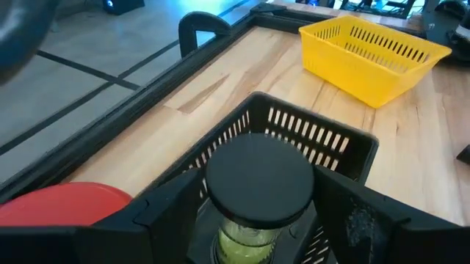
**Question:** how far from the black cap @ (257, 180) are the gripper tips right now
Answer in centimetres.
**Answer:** about 1.4 centimeters

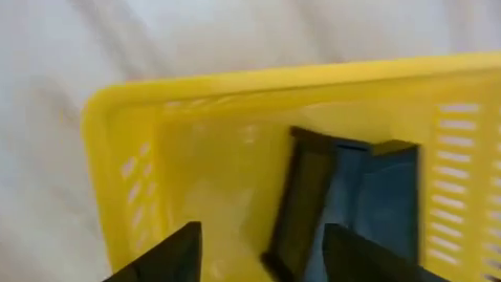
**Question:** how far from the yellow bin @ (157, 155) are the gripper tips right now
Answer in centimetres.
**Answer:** about 5.3 centimeters

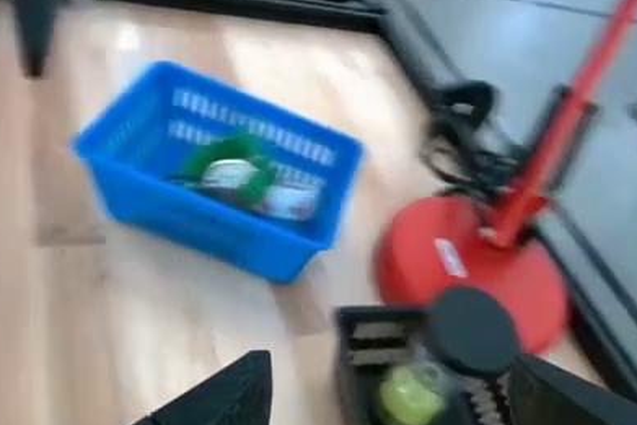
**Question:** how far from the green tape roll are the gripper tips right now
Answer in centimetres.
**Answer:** about 28.9 centimeters

